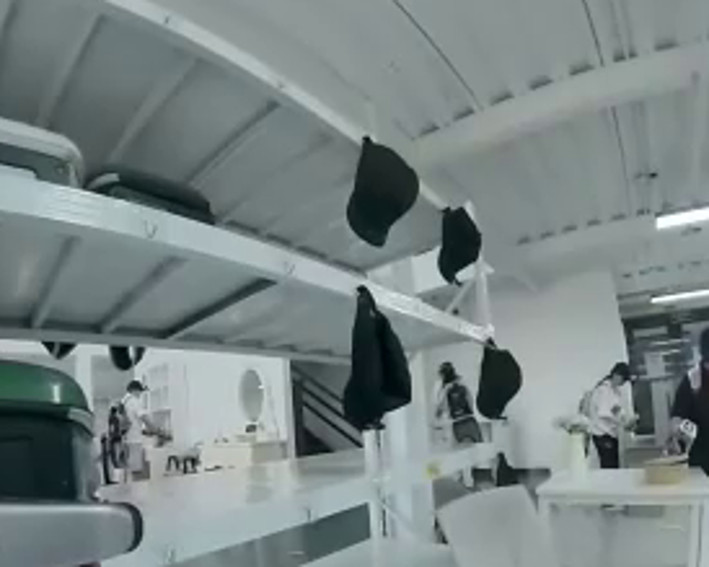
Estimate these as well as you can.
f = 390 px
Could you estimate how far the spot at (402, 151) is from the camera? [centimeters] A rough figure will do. about 258 centimeters
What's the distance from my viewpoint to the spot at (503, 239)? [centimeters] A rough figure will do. about 406 centimeters
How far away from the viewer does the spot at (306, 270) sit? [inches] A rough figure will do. about 29 inches
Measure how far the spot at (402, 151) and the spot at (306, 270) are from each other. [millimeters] about 2052 millimeters
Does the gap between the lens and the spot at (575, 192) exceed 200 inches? no
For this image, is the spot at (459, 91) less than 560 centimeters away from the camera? yes
